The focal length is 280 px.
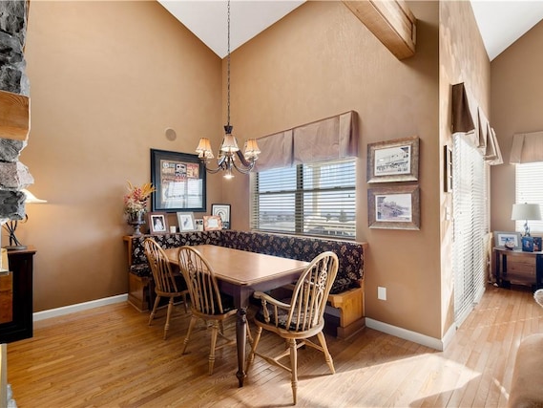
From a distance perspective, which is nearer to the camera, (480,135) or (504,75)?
(480,135)

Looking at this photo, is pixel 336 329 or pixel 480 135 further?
pixel 480 135

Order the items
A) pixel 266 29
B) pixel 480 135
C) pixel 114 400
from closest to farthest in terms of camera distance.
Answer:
pixel 114 400 → pixel 480 135 → pixel 266 29

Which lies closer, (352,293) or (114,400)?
(114,400)

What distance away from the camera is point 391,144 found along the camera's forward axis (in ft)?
9.22

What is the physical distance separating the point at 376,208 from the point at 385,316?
109 centimetres

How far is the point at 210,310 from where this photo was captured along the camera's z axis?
7.14 ft

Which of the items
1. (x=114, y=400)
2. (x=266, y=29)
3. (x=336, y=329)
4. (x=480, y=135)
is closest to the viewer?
(x=114, y=400)

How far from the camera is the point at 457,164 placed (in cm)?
300

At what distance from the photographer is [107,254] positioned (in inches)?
141

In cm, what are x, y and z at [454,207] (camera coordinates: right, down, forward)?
(182, 4, 289)

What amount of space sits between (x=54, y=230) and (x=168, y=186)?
149 centimetres

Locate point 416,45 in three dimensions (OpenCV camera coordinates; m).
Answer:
(1.33, -1.46, 2.65)

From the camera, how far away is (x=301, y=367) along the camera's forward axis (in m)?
2.21

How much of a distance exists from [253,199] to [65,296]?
2.75 metres

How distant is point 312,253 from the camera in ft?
10.8

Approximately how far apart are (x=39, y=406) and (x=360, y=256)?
9.16 feet

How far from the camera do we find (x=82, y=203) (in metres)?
3.39

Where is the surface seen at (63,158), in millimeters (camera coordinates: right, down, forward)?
(-2477, -545, 3250)

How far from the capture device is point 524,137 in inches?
173

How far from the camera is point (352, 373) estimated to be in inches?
84.9

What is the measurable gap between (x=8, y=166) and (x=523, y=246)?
5.63 metres

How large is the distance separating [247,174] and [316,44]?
6.65 ft
